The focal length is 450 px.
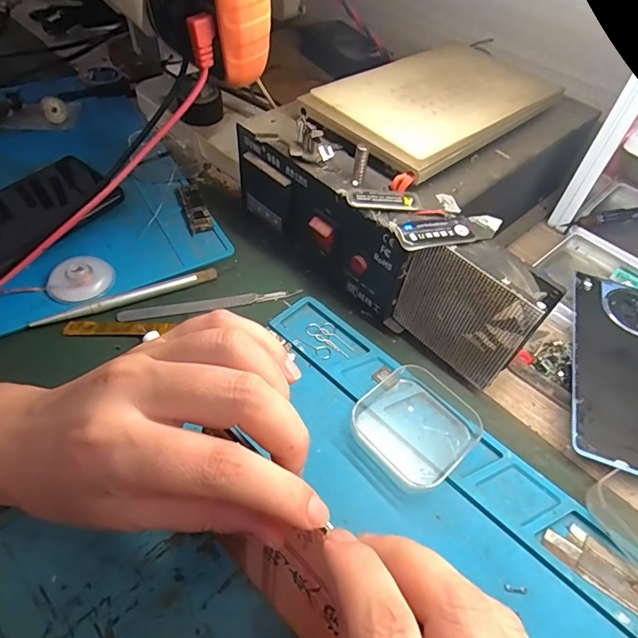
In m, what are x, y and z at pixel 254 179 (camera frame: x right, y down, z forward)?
(-0.048, -0.104, 0.335)

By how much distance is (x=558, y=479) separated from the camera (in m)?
0.26

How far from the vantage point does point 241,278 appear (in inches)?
13.70

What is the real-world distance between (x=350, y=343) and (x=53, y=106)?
38.6 cm

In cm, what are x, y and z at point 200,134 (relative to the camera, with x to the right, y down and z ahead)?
(-11.5, -17.9, 43.4)

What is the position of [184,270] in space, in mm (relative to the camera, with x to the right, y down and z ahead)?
(-102, -37, 341)

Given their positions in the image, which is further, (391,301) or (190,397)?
(391,301)

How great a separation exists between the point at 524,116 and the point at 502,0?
186 mm

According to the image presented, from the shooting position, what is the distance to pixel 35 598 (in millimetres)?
208

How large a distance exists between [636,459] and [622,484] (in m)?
0.02

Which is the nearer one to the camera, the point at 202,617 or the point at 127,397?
the point at 127,397

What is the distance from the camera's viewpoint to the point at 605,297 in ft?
1.11

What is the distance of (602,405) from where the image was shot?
27.7cm

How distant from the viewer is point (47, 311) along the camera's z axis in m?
0.31

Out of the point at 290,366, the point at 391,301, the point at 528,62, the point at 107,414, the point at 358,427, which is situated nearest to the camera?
the point at 107,414

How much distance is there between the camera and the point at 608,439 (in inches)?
10.29

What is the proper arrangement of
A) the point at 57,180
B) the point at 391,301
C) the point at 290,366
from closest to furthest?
1. the point at 290,366
2. the point at 391,301
3. the point at 57,180

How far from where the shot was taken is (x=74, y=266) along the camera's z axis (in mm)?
324

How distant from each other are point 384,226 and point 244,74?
117 millimetres

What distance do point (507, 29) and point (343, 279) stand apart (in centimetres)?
32.9

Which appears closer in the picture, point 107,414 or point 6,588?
point 107,414

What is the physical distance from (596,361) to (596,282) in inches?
3.16

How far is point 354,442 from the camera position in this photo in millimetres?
267
